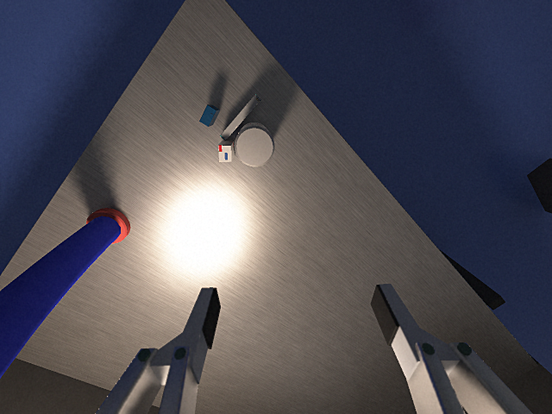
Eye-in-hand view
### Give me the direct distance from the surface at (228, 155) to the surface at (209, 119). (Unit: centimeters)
7 cm

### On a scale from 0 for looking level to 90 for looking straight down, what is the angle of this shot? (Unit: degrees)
66°

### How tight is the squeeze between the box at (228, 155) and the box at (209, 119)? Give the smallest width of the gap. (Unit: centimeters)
4 cm

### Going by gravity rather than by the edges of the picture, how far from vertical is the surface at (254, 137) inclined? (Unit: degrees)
90°

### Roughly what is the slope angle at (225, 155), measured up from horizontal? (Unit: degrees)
0°

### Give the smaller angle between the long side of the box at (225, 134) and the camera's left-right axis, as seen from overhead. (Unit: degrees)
46°

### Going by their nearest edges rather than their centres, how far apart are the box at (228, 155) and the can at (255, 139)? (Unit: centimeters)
1 cm

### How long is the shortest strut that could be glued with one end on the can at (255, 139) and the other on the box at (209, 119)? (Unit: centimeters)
5 cm

